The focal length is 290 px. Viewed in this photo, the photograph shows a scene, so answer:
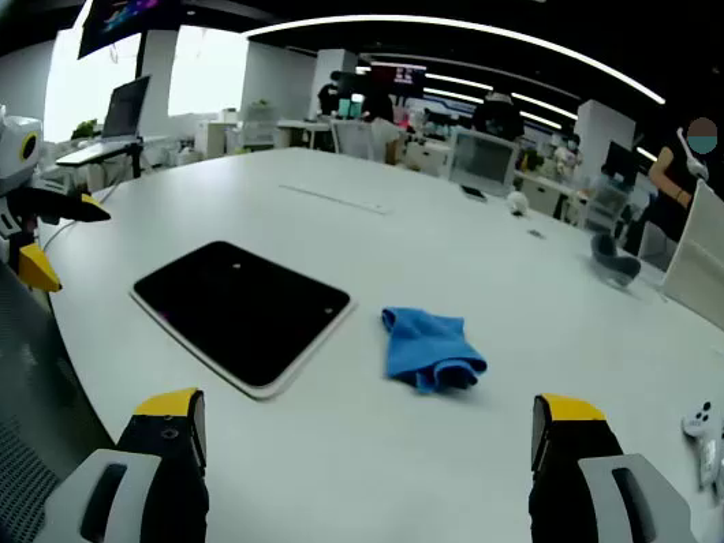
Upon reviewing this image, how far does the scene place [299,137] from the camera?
14.653ft

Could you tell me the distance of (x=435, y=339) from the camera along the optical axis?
0.846 ft

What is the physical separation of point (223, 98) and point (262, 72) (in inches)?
49.44

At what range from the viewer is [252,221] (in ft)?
1.570

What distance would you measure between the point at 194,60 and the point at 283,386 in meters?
6.337

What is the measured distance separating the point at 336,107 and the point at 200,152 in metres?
2.618

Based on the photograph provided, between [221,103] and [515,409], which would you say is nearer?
[515,409]

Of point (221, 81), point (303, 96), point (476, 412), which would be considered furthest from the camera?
point (303, 96)

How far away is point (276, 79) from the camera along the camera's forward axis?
5650 mm

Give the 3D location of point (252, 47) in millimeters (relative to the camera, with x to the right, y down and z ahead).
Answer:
(-2422, -5011, 4638)

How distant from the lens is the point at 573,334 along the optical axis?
321 mm

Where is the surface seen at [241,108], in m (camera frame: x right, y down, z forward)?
(-2.648, -3.600, 5.228)

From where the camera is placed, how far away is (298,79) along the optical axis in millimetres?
6159

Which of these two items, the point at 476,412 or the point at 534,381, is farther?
the point at 534,381

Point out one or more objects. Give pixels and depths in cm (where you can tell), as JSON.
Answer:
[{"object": "white controller", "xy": [708, 427]}, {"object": "mirror", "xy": [242, 311]}, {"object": "cloth", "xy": [433, 349], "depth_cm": 23.8}]

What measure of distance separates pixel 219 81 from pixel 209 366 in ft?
21.289

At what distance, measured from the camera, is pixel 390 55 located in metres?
5.580

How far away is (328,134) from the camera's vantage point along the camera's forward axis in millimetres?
4237
